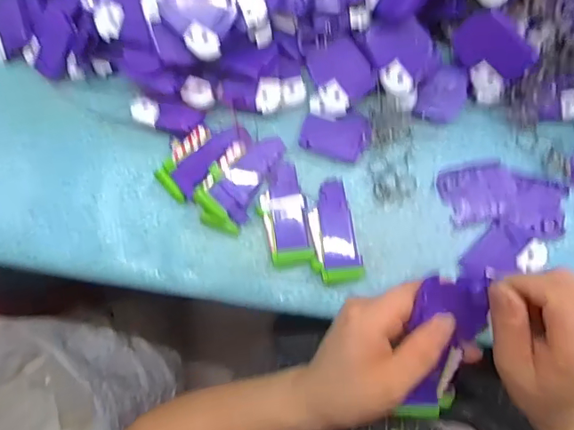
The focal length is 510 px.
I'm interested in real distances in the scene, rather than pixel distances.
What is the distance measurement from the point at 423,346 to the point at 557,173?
0.744ft

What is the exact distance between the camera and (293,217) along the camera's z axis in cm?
45.7

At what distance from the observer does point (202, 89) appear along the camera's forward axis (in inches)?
18.21

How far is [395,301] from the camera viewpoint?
0.324 meters

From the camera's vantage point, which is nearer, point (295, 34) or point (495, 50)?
point (495, 50)

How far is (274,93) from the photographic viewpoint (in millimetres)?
461

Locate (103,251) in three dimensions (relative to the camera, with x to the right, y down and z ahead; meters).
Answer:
(-0.171, 0.034, 0.476)

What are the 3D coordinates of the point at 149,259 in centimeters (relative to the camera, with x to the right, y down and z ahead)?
(-12.7, 4.2, 47.2)

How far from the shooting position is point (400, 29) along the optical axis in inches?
17.03

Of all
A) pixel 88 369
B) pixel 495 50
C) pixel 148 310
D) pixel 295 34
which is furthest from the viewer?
pixel 148 310

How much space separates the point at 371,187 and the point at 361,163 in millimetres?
24

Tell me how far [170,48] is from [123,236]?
0.177 m

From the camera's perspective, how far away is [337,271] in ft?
1.463

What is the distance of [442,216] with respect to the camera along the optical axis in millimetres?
451

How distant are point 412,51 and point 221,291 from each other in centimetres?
26.9

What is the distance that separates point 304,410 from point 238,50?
293mm

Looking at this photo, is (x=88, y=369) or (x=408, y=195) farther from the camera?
(x=88, y=369)

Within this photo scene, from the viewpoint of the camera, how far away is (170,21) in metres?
0.422

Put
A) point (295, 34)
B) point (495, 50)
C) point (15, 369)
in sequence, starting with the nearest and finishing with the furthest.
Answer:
1. point (495, 50)
2. point (295, 34)
3. point (15, 369)

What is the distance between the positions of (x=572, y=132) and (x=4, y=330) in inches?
33.46

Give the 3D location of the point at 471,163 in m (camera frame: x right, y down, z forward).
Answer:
(0.163, -0.045, 0.451)

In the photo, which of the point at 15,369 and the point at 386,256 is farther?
the point at 15,369

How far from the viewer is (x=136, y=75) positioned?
452mm
